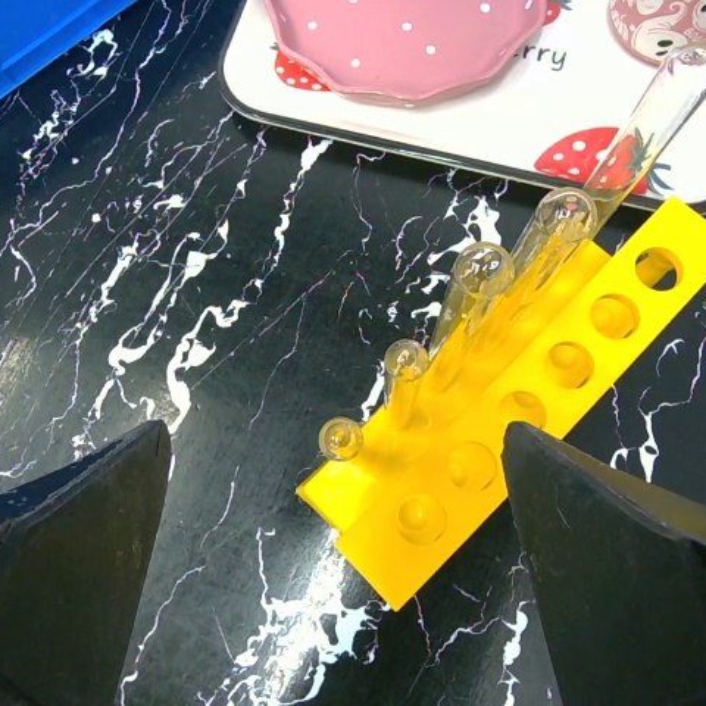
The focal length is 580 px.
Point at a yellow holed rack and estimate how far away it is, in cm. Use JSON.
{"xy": [415, 484], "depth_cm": 25.1}
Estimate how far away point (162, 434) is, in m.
0.145
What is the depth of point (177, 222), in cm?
38.8
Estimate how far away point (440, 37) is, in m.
0.390
